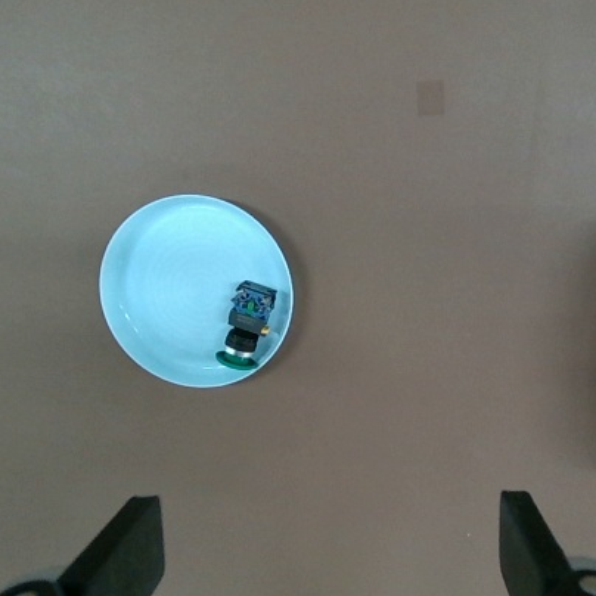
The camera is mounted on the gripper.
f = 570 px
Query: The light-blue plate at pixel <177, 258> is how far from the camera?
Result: Depth: 546 millimeters.
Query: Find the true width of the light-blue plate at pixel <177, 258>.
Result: Somewhere near 185 millimeters.
